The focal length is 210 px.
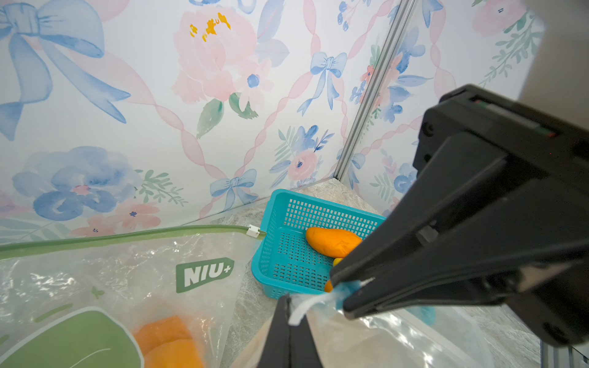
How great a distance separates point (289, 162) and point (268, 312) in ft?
1.377

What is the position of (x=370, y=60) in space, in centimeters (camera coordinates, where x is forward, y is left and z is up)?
(67.2, -26.3, 38.8)

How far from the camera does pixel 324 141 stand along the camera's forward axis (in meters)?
0.755

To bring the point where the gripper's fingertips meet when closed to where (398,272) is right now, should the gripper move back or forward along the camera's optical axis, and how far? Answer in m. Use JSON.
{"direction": "back", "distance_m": 0.020}

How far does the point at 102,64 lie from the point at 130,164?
16.0 cm

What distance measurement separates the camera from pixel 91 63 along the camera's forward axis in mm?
293

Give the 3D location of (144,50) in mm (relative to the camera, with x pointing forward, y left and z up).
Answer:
(322, 228, 201)

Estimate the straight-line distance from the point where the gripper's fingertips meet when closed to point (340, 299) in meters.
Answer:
0.024

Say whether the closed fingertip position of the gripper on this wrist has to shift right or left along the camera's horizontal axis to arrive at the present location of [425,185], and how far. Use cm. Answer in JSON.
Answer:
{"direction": "right", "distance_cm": 5.4}

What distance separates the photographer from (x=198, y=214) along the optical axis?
0.562m

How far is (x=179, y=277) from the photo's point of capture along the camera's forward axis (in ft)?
0.682

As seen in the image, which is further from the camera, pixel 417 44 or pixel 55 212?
pixel 417 44

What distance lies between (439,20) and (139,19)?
2.402 ft

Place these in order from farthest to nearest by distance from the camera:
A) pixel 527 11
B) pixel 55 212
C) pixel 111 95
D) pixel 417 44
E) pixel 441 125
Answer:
1. pixel 417 44
2. pixel 527 11
3. pixel 55 212
4. pixel 111 95
5. pixel 441 125

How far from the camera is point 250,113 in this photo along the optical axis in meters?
0.504

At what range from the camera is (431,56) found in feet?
1.998

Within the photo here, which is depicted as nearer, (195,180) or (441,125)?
(441,125)

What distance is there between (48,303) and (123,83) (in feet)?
0.995

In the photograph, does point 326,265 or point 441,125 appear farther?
point 326,265

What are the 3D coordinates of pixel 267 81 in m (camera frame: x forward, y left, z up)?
(0.488, 0.053, 0.236)

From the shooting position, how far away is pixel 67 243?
6.36 inches

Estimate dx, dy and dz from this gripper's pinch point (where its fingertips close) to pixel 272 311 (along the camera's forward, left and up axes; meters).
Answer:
(0.320, 0.036, -0.183)

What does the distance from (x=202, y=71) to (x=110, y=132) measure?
0.186 metres

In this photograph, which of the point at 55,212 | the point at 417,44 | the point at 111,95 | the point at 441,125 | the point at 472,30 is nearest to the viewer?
the point at 441,125

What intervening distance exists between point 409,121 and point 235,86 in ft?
1.871

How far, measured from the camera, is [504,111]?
83 mm

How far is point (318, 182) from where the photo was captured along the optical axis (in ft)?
2.835
